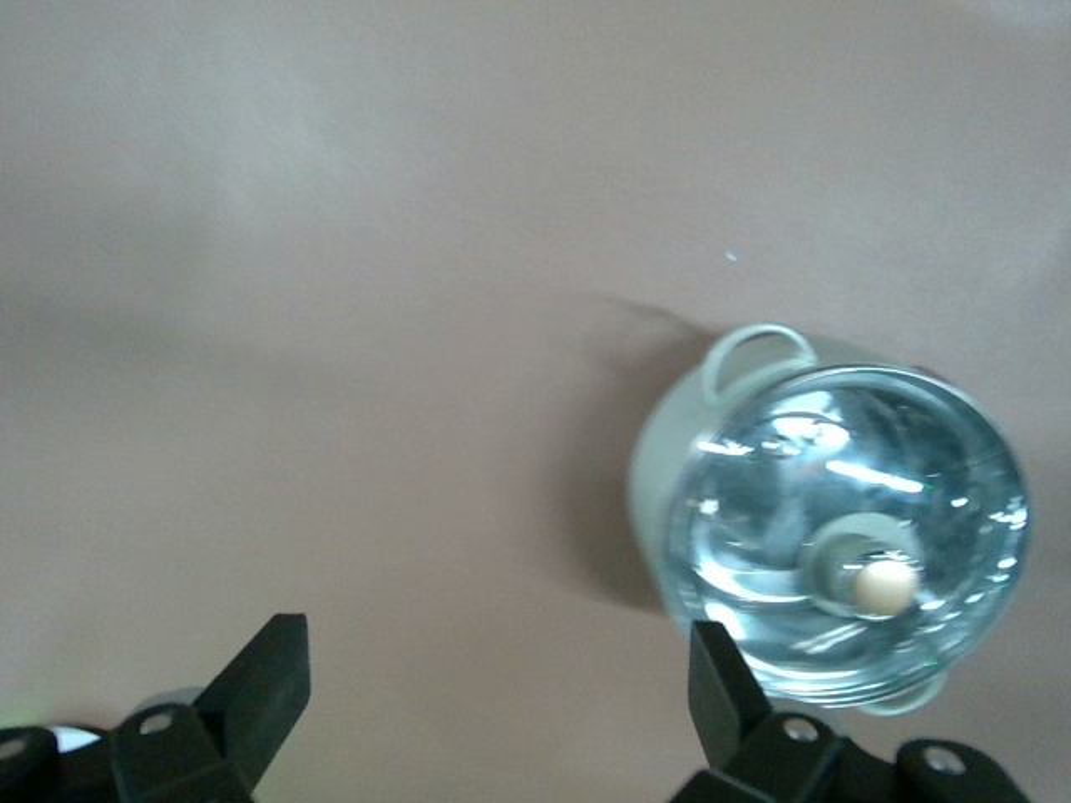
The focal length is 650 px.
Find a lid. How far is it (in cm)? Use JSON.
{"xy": [815, 577], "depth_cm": 38.6}
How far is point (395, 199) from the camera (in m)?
0.501
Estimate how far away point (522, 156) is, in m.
0.493
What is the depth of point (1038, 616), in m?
0.576
